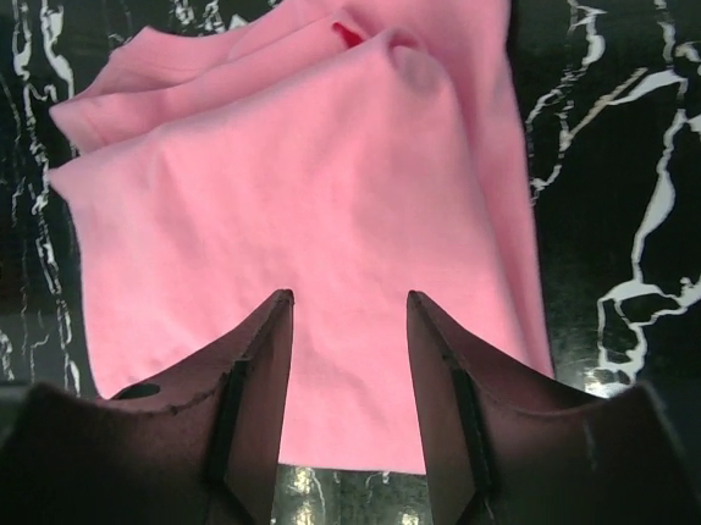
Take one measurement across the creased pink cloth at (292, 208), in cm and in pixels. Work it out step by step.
Actual size ≈ 21.1 cm
Edge pixels: (270, 14), (323, 466)
Apparent size = √((323 - 270)² + (466 - 14)²) = 455 px
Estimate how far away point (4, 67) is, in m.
0.34
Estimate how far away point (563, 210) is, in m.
0.18
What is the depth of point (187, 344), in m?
0.24
